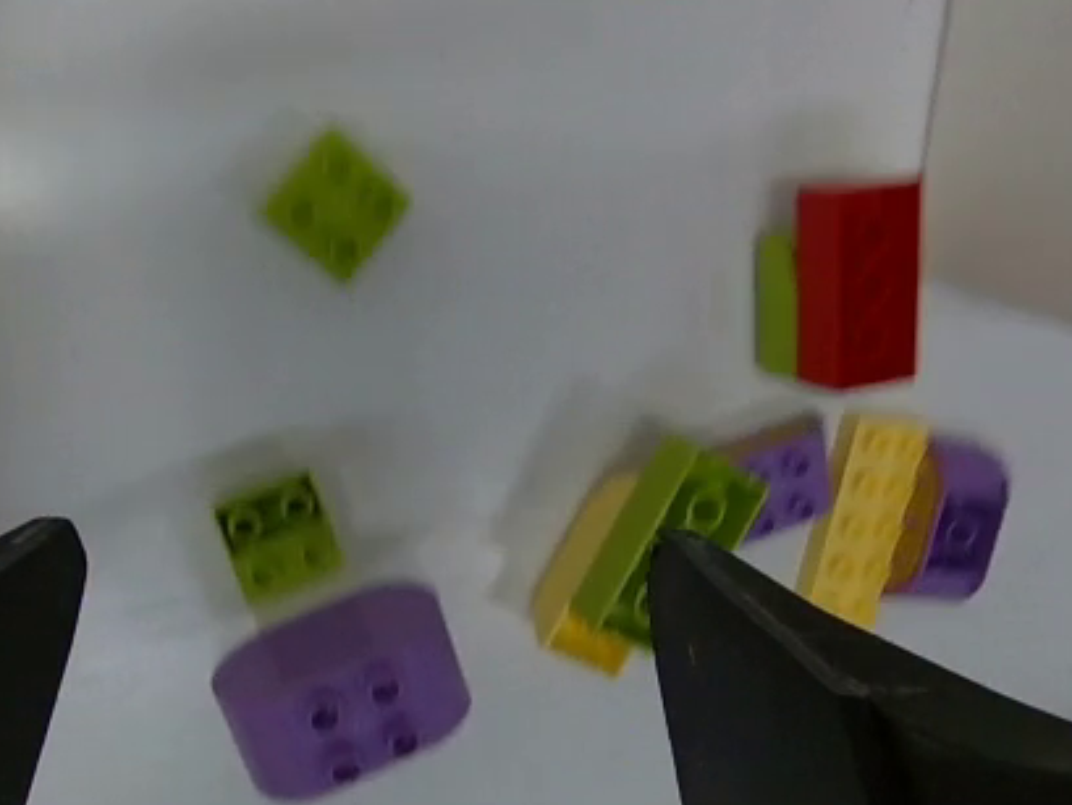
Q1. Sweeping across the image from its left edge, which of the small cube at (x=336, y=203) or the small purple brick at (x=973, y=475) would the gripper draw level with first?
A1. the small cube

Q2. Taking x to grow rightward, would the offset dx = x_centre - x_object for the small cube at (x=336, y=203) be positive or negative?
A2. positive

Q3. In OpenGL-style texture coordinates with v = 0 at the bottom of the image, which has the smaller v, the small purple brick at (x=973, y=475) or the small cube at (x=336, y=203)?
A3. the small purple brick

